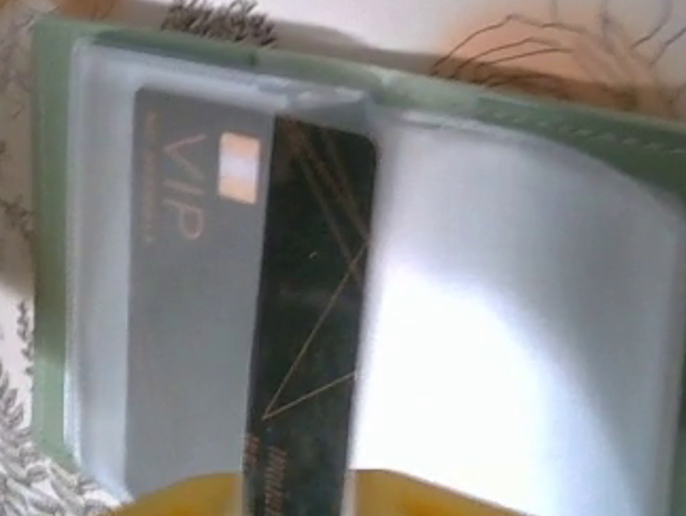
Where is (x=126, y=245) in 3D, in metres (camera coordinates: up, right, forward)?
(0.003, -0.043, 0.163)

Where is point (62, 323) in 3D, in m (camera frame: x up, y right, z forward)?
(-0.015, -0.066, 0.192)

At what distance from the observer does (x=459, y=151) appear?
0.384 feet

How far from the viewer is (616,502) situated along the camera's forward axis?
0.381 ft

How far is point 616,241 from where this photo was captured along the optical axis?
10.8 cm

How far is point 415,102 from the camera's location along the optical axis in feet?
0.411

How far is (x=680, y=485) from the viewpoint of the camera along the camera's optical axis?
116 mm

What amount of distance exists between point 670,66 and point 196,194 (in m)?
0.080

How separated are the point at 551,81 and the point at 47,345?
0.456ft

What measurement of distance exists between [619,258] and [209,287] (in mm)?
73

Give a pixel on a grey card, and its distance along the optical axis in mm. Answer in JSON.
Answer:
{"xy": [179, 289], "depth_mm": 156}

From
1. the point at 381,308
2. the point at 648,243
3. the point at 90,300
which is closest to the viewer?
the point at 648,243

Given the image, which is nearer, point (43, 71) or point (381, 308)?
point (381, 308)

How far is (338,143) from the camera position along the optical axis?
0.128m

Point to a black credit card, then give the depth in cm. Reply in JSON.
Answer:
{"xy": [311, 321], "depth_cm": 13.8}

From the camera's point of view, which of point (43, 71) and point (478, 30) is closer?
point (478, 30)

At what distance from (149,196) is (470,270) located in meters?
0.067

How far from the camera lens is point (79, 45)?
6.33 inches

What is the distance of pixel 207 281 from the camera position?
151 mm
